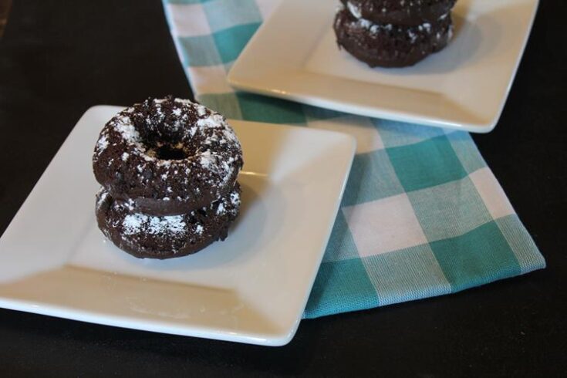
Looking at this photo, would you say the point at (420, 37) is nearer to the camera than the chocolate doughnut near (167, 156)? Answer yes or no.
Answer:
no
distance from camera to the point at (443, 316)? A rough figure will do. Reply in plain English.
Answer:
Around 52 centimeters.
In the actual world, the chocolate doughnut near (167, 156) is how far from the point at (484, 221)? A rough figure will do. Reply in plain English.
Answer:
That's roughly 19 centimeters.
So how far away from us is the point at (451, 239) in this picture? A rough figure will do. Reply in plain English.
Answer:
About 56 centimeters from the camera.
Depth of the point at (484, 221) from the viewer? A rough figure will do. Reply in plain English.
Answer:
It's roughly 57 centimeters from the lens.
